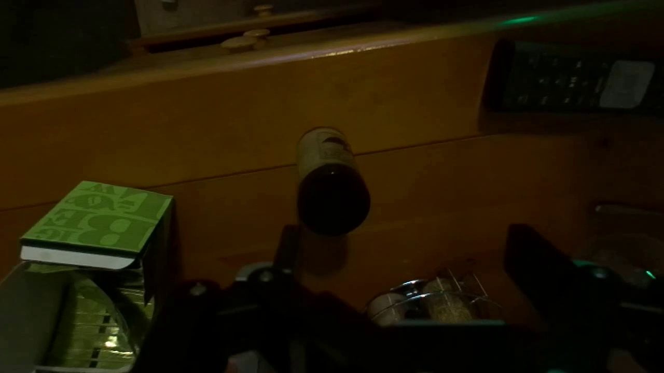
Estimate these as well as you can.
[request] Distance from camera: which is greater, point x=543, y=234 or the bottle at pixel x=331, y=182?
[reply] point x=543, y=234
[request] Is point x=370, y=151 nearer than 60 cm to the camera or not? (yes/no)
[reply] yes
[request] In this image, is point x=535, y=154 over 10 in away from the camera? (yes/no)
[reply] yes
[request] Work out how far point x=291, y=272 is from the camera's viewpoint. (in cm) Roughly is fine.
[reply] 12 cm
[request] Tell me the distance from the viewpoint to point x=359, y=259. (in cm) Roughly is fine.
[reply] 37 cm
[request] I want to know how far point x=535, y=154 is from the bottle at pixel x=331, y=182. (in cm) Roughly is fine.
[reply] 20 cm
